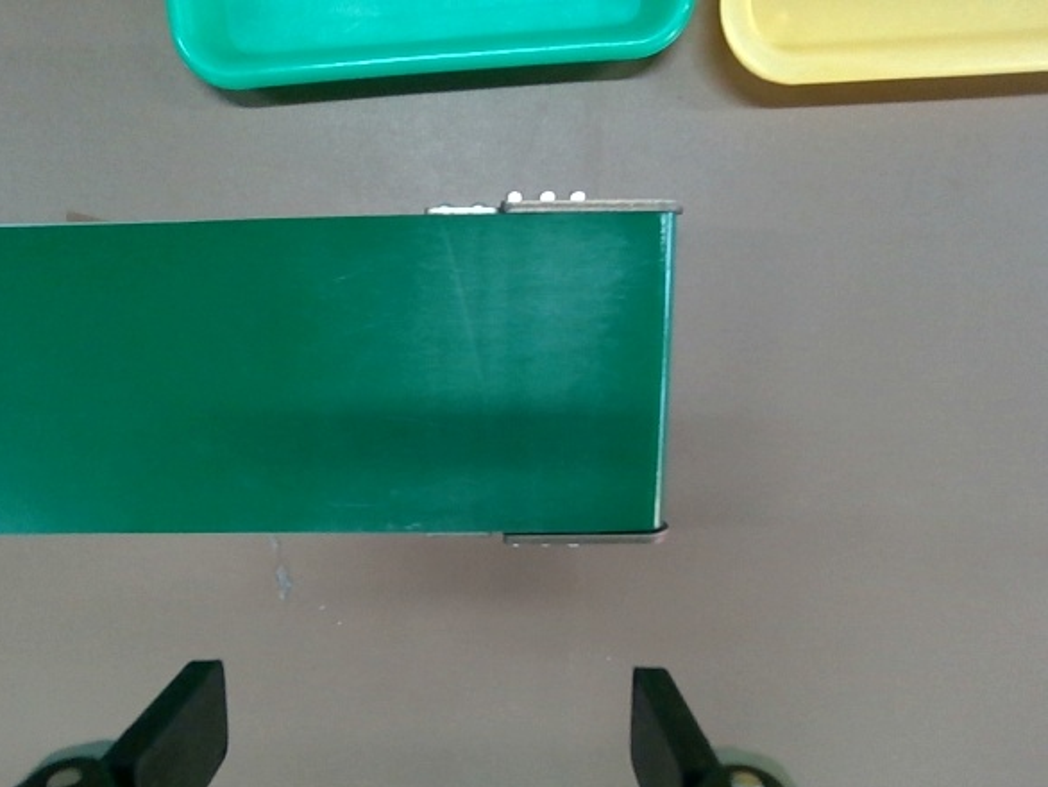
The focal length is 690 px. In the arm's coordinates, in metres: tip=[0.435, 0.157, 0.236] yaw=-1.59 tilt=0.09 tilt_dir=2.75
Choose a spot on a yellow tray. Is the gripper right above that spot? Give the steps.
Yellow tray: pixel (787, 40)
Where the gripper would land: (465, 487)
Offset right in the picture ≈ 0.163 m
Offset up in the picture ≈ 0.215 m
Picture right, in the arm's axes = (cos(yaw), sin(yaw)) = (cos(-1.59), sin(-1.59)) = (-0.019, -1.000)
Picture up, in the arm's axes = (-sin(yaw), cos(yaw)) = (1.000, -0.019)
Move = offset right × picture right + offset up × picture up = 0.163 × (-0.019, -1.000) + 0.215 × (1.000, -0.019) = (0.212, -0.167) m
Goal = tip + move = (0.435, 0.157) + (0.212, -0.167) = (0.647, -0.010) m
Distance to move = √(0.212² + (-0.167)²) = 0.270 m
Lined up (within 0.02 m)? 0.270 ≥ 0.02, so no
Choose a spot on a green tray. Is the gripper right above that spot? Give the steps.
Green tray: pixel (238, 43)
Where the gripper would land: (465, 487)
Offset right in the picture ≈ -0.116 m
Offset up in the picture ≈ 0.219 m
Picture right, in the arm's axes = (cos(yaw), sin(yaw)) = (cos(-1.59), sin(-1.59)) = (-0.019, -1.000)
Picture up, in the arm's axes = (-sin(yaw), cos(yaw)) = (1.000, -0.019)
Move = offset right × picture right + offset up × picture up = -0.116 × (-0.019, -1.000) + 0.219 × (1.000, -0.019) = (0.221, 0.112) m
Goal = tip + move = (0.435, 0.157) + (0.221, 0.112) = (0.656, 0.269) m
Distance to move = √(0.221² + 0.112²) = 0.248 m
Lined up (within 0.02 m)? 0.248 ≥ 0.02, so no
